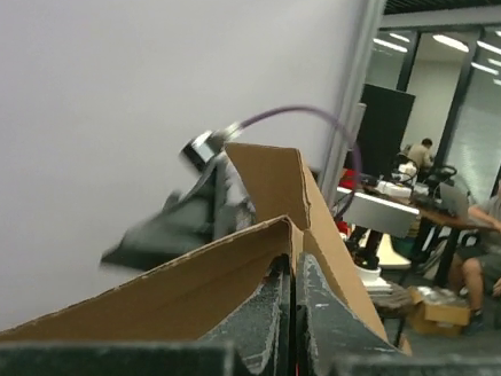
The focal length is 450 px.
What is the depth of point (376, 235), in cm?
156.0
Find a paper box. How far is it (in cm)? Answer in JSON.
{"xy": [441, 312], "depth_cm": 307.5}
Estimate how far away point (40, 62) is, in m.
0.637
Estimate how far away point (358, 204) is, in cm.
120.6
